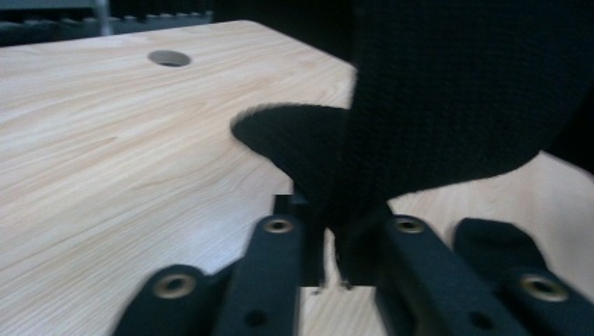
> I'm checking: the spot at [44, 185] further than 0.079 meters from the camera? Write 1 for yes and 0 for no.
1
